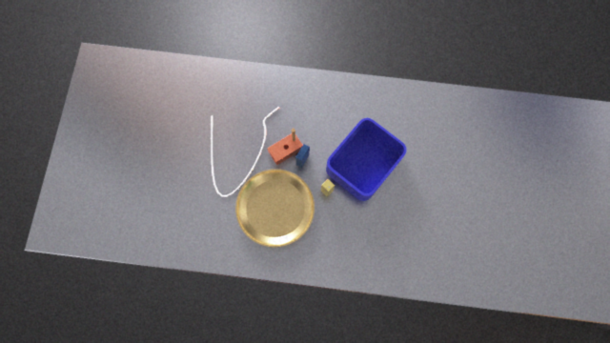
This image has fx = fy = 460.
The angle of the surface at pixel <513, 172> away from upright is 90°.
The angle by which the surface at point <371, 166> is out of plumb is 90°.
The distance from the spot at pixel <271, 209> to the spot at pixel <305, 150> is 6.1 in.
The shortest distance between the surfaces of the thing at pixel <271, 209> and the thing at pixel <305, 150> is 0.9 in.
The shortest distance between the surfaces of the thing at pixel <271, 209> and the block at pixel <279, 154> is 0.5 in.
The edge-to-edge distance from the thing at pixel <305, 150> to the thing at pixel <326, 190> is 2.7 in.
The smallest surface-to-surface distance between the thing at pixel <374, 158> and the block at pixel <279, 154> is 2.7 in.
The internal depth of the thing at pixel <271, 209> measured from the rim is 0.6 in.
